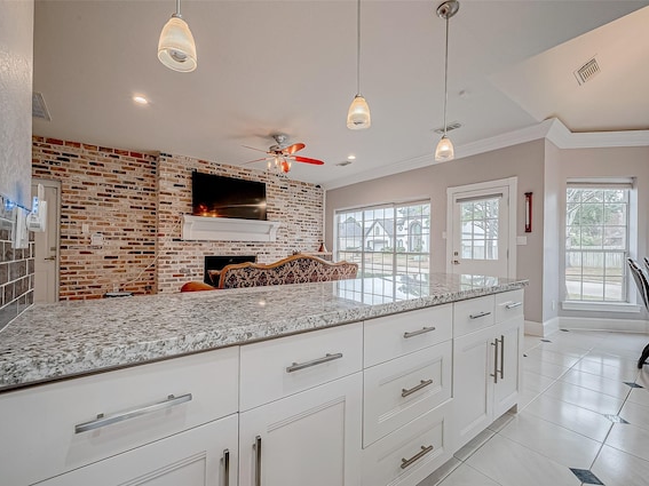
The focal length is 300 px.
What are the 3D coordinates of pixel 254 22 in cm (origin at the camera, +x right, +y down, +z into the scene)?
(-46, -146, 199)

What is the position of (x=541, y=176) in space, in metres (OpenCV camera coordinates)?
(2.66, -0.81, 3.74)

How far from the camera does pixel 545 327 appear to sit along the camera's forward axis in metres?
3.79

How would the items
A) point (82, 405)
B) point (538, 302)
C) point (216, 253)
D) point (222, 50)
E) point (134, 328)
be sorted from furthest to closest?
point (216, 253) > point (538, 302) > point (222, 50) > point (134, 328) > point (82, 405)

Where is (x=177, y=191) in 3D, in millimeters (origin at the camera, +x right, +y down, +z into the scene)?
(-2357, -827, 4802)

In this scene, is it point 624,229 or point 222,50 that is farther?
point 624,229

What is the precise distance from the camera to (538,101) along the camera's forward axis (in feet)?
10.7

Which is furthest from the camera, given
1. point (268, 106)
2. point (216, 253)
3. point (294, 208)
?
point (294, 208)

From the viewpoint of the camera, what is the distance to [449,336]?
4.53 feet

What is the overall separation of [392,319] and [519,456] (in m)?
1.22

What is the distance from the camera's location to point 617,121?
3.84 metres

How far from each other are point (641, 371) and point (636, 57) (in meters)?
2.92

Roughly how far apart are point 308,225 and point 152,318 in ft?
19.6

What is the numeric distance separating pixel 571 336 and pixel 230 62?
189 inches

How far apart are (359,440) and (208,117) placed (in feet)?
11.4

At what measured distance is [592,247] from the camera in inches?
166

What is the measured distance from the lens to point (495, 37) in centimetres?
214

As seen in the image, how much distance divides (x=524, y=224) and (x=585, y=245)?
1145 millimetres

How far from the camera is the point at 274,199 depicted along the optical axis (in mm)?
6064

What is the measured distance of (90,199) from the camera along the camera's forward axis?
4.29m

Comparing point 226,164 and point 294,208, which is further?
point 294,208

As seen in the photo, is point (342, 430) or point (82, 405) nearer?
point (82, 405)

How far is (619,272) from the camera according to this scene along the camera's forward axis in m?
4.12
